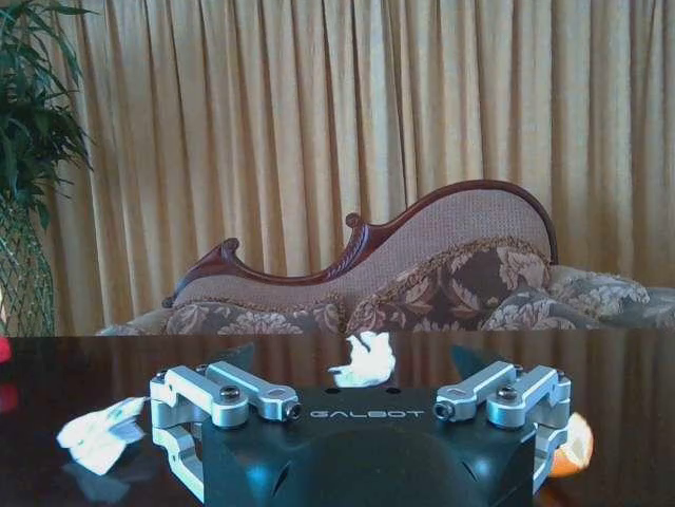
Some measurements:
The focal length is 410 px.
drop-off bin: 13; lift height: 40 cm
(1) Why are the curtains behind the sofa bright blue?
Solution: They're not blue; they're beige-gold.
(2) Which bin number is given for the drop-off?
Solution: The drop-off bin is number 13.
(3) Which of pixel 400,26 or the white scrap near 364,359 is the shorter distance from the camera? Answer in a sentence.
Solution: Of pixel 400,26 and the white scrap near 364,359, the lower depth value goes to the white scrap near 364,359.
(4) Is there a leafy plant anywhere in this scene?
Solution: Yes, there is a leafy green plant on the left.
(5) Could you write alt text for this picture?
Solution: A robot gripper reaches over a dark, shiny table with crumpled white pieces on it, facing an ornate sofa and long curtains.
